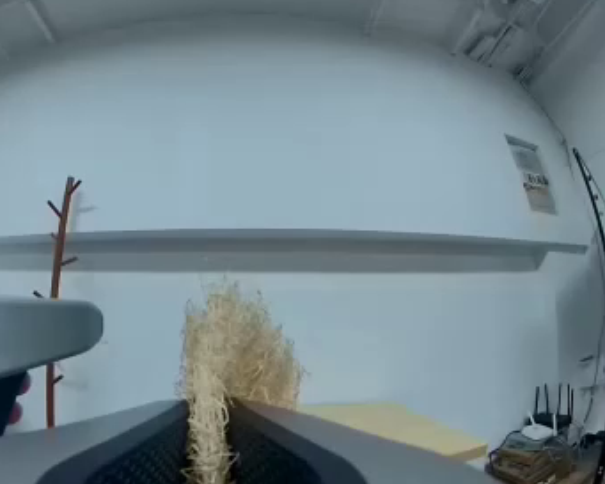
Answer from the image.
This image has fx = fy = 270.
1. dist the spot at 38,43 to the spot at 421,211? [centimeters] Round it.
273 cm
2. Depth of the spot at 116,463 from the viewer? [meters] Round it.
0.04 m
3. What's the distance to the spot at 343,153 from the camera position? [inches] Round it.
51 in
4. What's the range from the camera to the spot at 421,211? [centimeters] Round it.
128 cm
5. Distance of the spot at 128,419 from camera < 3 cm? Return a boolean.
false
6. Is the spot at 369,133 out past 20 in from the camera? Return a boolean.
true
